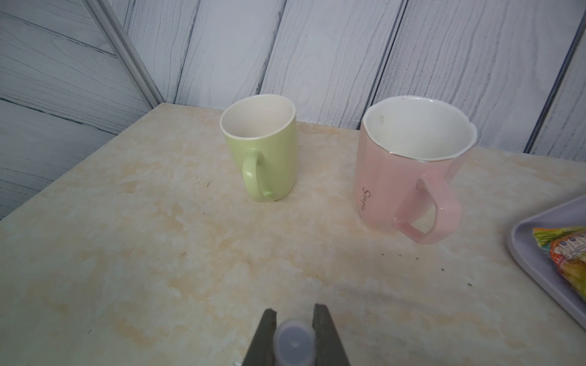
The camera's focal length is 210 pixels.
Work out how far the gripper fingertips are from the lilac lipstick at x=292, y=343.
The distance from the fingertips to the lilac lipstick at x=292, y=343 is 2.2 centimeters.
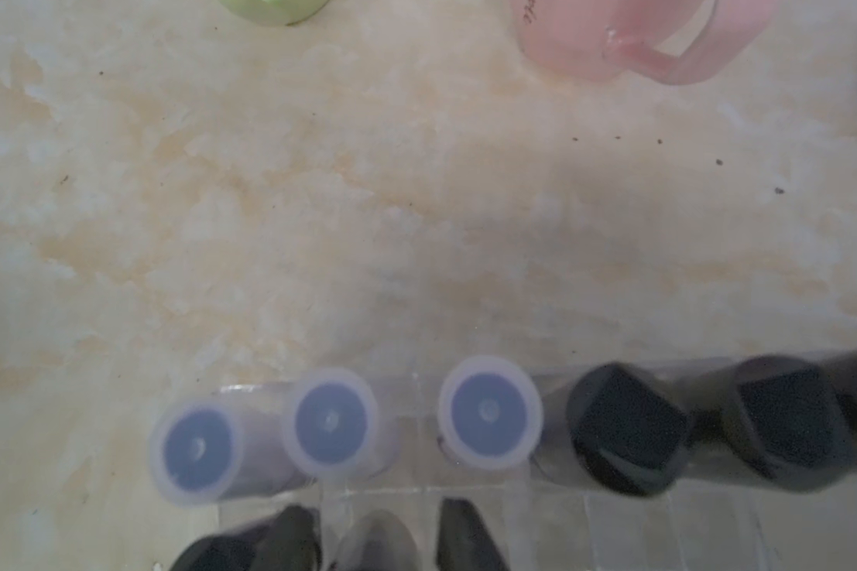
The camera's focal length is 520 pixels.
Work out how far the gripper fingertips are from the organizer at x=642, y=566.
The distance from the fingertips to the organizer at x=642, y=566 is 11.6 centimeters.
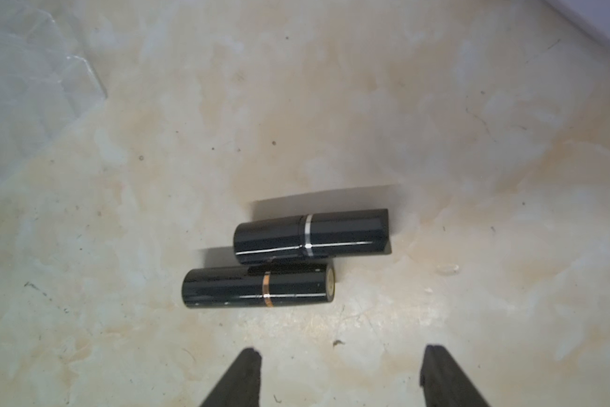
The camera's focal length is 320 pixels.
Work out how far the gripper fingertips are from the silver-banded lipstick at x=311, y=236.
The distance from the fingertips to the silver-banded lipstick at x=311, y=236 is 5.6 centimeters.
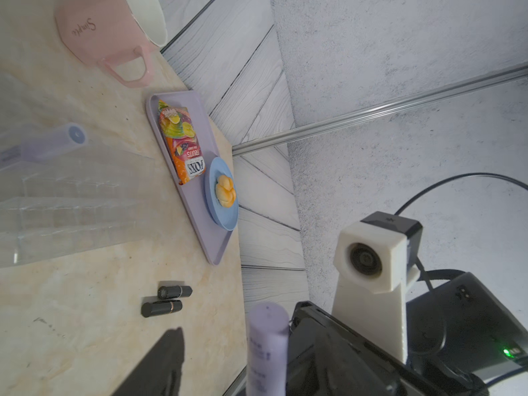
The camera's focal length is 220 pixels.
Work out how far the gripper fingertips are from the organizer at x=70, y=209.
The distance from the fingertips to the organizer at x=70, y=209 is 25.6 centimeters.
